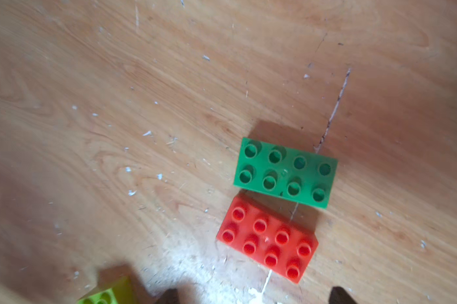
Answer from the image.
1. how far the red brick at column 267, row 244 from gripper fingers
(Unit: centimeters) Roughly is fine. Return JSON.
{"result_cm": 6}
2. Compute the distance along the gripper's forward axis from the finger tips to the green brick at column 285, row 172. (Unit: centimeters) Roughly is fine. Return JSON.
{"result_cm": 7}
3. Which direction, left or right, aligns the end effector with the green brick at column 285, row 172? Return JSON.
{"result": "right"}
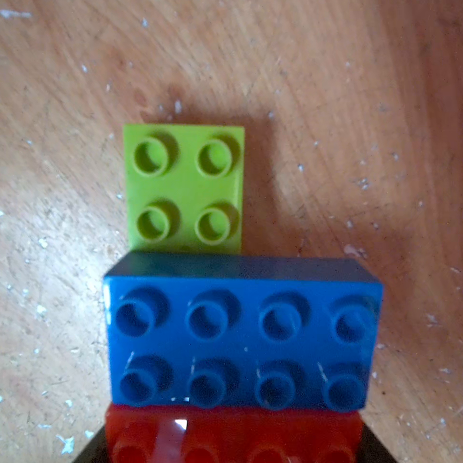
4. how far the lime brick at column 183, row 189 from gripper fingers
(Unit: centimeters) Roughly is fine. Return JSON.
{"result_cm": 7}
